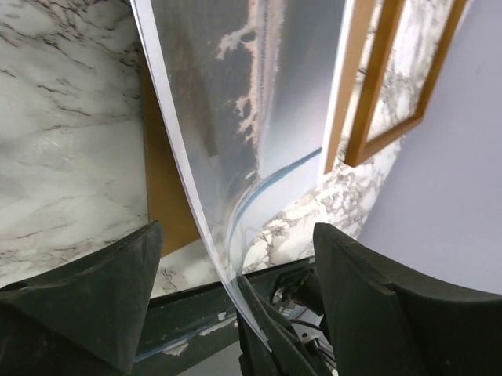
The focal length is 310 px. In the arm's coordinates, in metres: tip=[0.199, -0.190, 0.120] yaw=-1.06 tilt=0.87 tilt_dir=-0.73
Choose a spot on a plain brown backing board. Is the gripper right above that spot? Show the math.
Plain brown backing board: at (168, 203)
Where the gripper would land: (125, 157)
Offset right in the image ≈ 0.024 m
Offset up in the image ≈ -0.054 m
Image right, in the arm's axes = (cos(yaw), sin(yaw)) = (cos(-1.06), sin(-1.06)) = (0.489, -0.872)
Image up, in the arm's axes = (-sin(yaw), cos(yaw)) = (0.872, 0.489)
Move = offset right × image right + offset up × image up = 0.024 × (0.489, -0.872) + (-0.054) × (0.872, 0.489) = (-0.035, -0.047) m
Target = tip + move = (0.199, -0.190) + (-0.035, -0.047) = (0.164, -0.237) m
Distance to move = √((-0.035)² + (-0.047)²) = 0.059 m
Lined up (within 0.02 m)? 0.059 ≥ 0.02, so no
